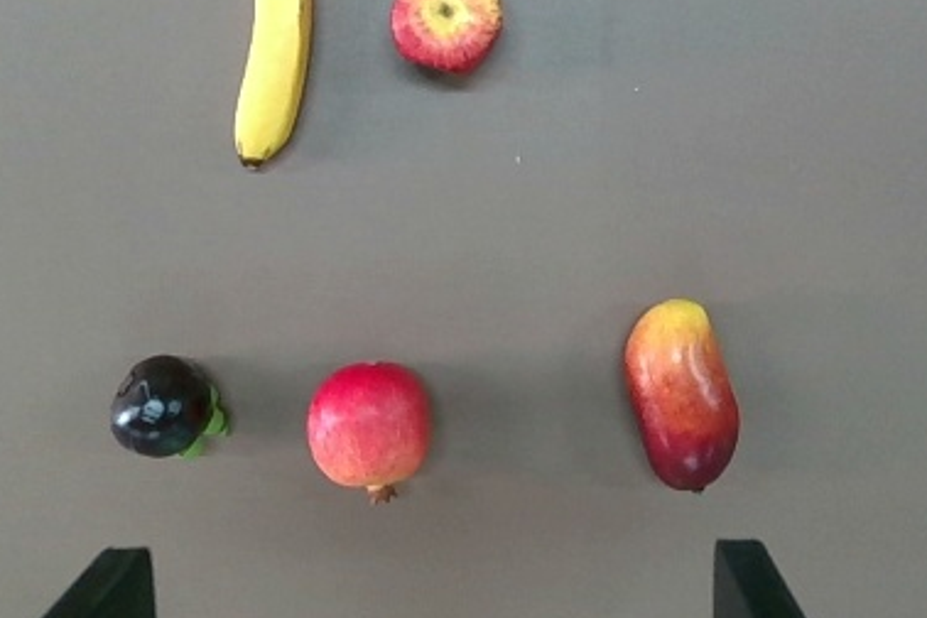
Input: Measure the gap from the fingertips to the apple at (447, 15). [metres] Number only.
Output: 0.427
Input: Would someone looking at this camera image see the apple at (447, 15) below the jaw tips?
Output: no
